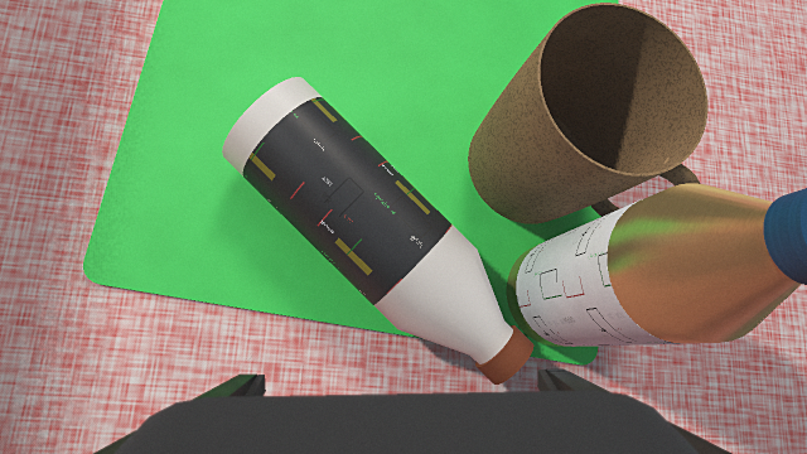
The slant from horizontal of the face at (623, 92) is 88 deg.
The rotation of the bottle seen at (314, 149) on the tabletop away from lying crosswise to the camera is 43 deg.
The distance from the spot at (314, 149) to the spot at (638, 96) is 0.178 m.
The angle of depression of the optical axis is 73 deg.
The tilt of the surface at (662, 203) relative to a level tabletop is 63 deg.
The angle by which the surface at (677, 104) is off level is 90 deg.
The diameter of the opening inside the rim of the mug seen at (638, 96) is 0.083 m.
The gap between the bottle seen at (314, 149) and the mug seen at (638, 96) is 0.037 m.
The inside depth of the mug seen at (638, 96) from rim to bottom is 0.103 m.
